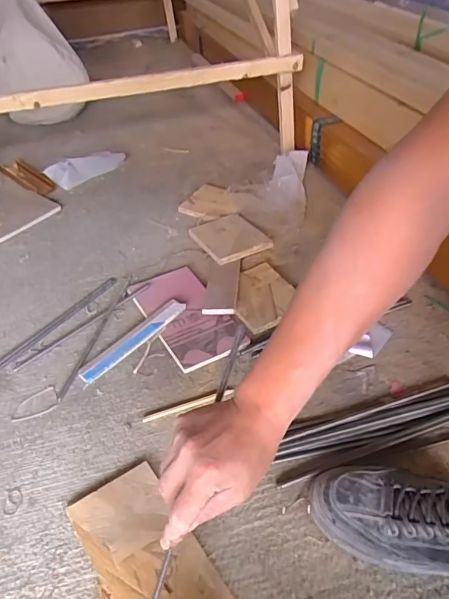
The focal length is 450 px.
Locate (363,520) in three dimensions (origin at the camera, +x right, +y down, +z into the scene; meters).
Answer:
(0.141, 0.229, 0.442)

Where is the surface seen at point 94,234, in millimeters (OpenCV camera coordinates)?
(-274, -127, 941)

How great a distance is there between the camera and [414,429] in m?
0.566

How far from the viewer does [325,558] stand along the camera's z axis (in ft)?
1.494

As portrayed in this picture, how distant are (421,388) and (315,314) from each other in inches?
13.30

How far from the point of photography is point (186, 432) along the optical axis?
36.2cm

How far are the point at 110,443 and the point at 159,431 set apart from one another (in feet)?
0.214

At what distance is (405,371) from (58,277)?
0.619m

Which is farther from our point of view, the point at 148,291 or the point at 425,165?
the point at 148,291

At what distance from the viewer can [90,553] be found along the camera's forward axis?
0.448m

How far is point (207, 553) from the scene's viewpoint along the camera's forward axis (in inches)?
17.91

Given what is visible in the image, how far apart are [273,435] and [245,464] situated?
37mm

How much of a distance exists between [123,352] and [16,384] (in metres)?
0.166

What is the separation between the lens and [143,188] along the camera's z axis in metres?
1.124

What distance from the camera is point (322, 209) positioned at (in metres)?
0.980

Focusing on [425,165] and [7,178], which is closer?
[425,165]

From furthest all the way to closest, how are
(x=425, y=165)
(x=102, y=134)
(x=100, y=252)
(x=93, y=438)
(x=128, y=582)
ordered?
(x=102, y=134)
(x=100, y=252)
(x=93, y=438)
(x=128, y=582)
(x=425, y=165)

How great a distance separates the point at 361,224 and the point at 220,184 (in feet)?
2.463

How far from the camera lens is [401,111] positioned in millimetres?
887

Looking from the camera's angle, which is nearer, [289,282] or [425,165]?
[425,165]

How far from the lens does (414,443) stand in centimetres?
55.3

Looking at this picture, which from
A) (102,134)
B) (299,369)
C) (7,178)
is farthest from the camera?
(102,134)

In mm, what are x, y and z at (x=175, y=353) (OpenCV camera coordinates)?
(-76, 85, 667)
